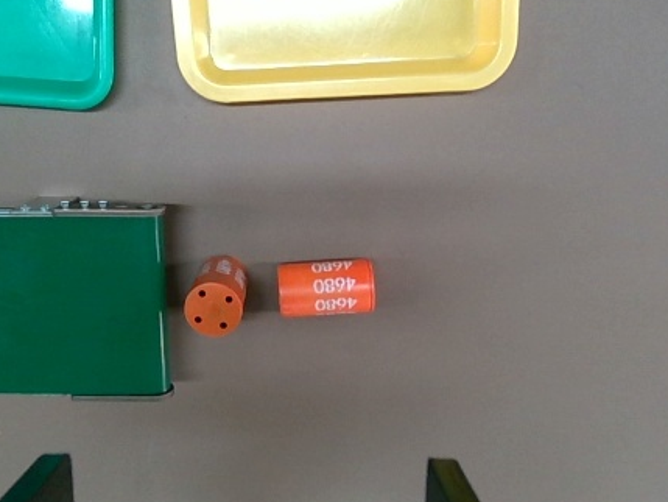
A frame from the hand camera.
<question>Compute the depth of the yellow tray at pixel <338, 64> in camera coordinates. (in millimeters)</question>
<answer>495 mm.</answer>
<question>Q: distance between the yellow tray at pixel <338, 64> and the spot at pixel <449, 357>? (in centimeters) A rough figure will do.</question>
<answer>28 cm.</answer>
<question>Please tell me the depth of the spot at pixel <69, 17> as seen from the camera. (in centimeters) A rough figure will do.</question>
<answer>47 cm.</answer>
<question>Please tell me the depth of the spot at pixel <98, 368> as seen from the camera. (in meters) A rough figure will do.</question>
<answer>0.48 m.</answer>
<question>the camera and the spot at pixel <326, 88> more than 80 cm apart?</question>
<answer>No.</answer>
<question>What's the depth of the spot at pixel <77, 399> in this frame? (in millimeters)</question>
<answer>557 mm.</answer>
